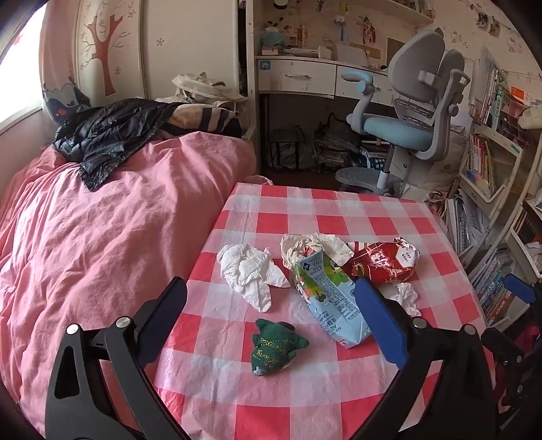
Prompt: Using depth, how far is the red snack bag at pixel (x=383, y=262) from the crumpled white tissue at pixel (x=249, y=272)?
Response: It's about 8.1 in.

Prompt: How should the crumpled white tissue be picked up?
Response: Pinch it gently near its middle so it doesn't tear.

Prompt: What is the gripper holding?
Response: Nothing

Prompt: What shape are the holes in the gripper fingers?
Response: Roughly triangular

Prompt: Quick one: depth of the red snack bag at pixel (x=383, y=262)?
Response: Its depth is about 11.4 in.

